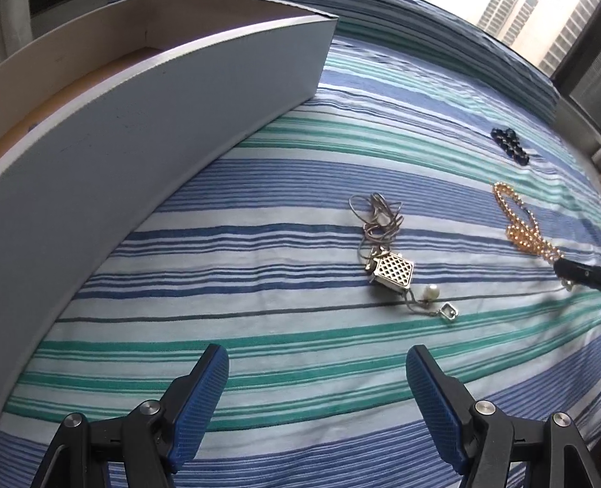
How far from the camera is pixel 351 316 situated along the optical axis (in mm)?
169

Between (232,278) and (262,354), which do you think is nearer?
(262,354)

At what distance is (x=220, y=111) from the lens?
0.183 metres

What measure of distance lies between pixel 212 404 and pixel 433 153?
0.313 meters

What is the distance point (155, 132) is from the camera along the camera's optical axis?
0.142 m

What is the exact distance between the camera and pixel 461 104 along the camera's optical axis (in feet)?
1.340

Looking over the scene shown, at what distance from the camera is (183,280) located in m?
0.161

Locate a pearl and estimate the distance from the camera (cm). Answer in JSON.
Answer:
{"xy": [430, 293], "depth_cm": 18.2}

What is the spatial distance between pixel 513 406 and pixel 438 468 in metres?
0.084

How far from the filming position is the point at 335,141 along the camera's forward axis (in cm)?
25.9

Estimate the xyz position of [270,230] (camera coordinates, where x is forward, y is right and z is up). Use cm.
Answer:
(19.0, -2.0, 0.9)

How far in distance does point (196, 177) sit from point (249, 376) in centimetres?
14.6

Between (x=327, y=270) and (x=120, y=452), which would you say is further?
(x=327, y=270)

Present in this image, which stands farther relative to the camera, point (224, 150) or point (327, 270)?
point (224, 150)

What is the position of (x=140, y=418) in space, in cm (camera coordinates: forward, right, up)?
(6.3, -4.7, -4.9)

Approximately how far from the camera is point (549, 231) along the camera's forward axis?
0.278 m

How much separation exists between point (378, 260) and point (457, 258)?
0.084 meters

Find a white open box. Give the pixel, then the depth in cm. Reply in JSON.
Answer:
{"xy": [139, 117], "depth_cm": 12.4}

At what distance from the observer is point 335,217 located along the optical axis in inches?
8.18
